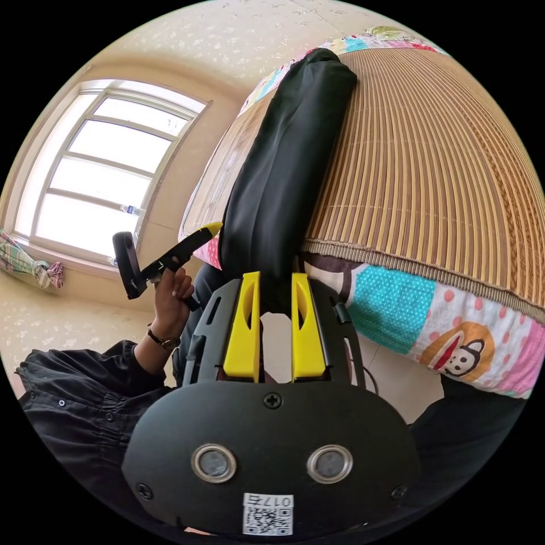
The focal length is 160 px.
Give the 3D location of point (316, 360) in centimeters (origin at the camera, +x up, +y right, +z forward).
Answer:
(-3.6, 1.9, 6.2)

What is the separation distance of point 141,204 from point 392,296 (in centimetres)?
167.7

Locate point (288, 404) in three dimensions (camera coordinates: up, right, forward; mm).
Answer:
(-41, 5, 43)

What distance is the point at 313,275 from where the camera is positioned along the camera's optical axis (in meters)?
0.145

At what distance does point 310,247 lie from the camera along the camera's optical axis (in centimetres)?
14.9

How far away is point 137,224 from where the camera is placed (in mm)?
1000

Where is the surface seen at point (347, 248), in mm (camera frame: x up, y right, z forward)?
(24, 60, 120)

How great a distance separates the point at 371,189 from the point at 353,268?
2.91 inches

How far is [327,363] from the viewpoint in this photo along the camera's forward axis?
6.0 cm

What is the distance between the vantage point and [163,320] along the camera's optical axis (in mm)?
245

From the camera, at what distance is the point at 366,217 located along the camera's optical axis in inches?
4.38

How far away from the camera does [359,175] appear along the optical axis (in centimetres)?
12.0

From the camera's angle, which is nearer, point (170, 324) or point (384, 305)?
point (384, 305)

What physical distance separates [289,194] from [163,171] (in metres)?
1.442

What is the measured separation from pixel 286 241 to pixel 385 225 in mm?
87

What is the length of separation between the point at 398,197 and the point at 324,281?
3.83 inches

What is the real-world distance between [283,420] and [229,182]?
1.609 feet

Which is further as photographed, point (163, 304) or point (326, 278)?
point (163, 304)

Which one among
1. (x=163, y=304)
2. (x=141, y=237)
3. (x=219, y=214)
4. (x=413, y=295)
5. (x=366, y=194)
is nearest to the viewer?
(x=413, y=295)

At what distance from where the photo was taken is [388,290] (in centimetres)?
9.5

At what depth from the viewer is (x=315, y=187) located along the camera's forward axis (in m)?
0.140

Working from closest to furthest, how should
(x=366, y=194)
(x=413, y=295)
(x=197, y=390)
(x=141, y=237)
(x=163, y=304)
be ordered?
(x=197, y=390) < (x=413, y=295) < (x=366, y=194) < (x=163, y=304) < (x=141, y=237)

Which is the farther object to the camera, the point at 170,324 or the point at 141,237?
the point at 141,237
